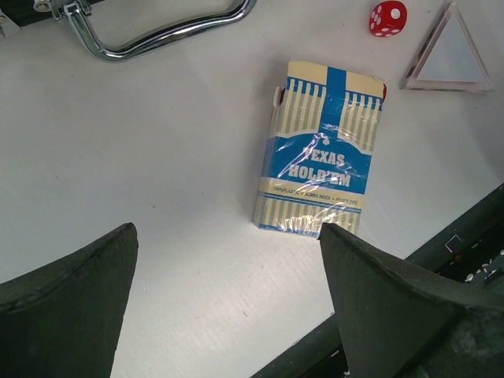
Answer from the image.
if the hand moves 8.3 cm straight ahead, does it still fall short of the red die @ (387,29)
yes
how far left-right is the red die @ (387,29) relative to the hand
right by 105 mm
